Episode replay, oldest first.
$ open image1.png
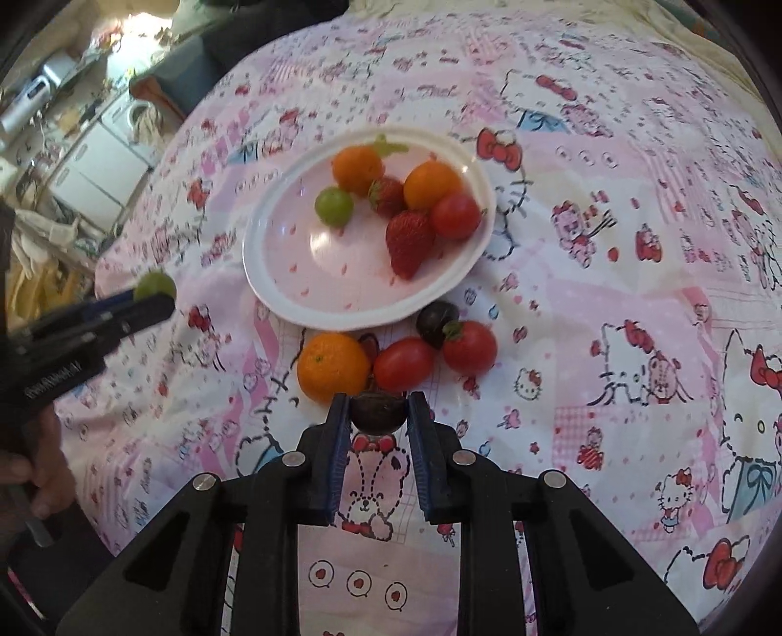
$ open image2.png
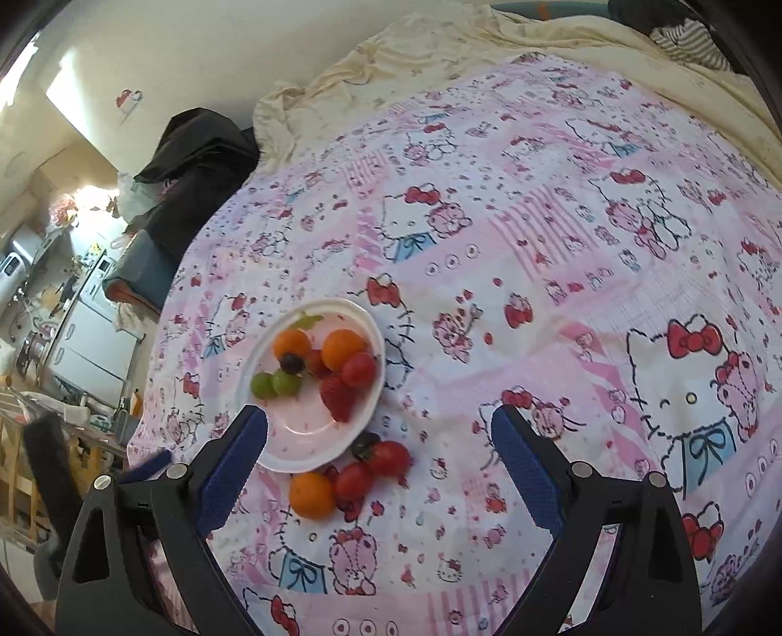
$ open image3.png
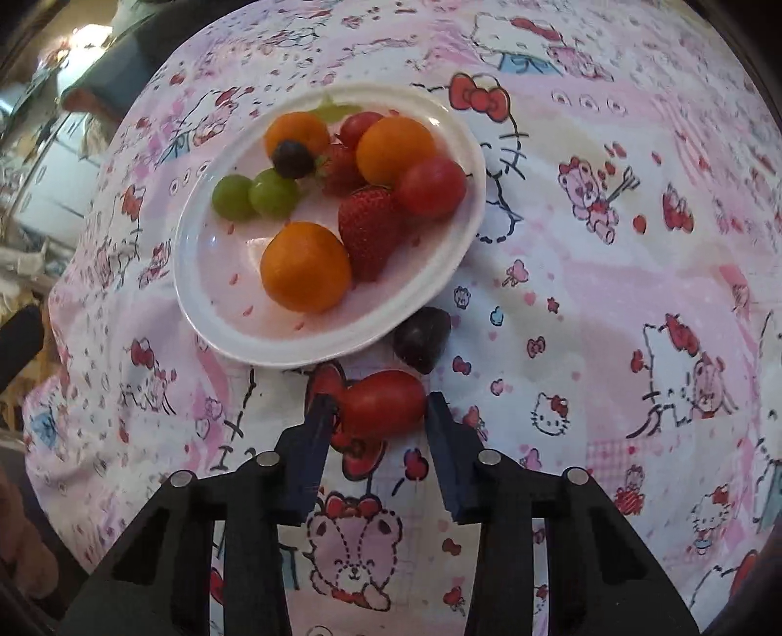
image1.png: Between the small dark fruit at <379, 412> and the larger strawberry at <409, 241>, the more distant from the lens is the larger strawberry.
